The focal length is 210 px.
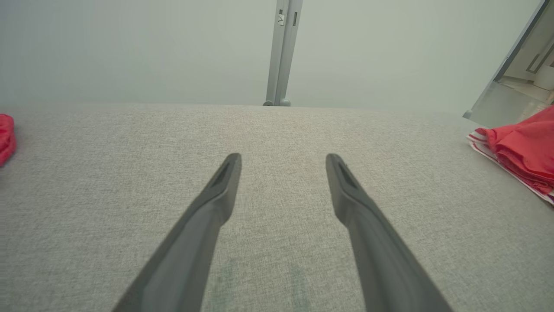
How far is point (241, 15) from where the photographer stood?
55.2cm

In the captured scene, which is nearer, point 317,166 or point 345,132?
point 317,166

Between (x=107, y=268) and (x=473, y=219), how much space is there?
327 millimetres

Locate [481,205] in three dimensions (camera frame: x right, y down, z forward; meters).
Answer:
(0.237, 0.066, 0.235)

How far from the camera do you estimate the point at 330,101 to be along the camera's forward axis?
793mm

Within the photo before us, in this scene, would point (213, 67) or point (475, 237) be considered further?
point (213, 67)

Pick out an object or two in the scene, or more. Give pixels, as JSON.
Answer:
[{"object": "garment", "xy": [523, 147]}]

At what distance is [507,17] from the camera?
2.525 ft

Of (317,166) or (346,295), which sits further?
(317,166)

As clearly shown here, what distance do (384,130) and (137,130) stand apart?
0.36 meters

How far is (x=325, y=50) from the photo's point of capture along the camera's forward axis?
0.68 meters

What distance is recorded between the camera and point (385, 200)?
0.705 feet

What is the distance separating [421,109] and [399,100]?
0.16 m

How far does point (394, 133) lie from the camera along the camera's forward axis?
0.35 meters

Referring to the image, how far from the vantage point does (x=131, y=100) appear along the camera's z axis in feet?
1.95

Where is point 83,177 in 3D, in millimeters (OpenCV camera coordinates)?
(-175, 26, 185)

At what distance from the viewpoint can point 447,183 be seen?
0.26 meters

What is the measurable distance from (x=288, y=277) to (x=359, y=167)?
0.16m
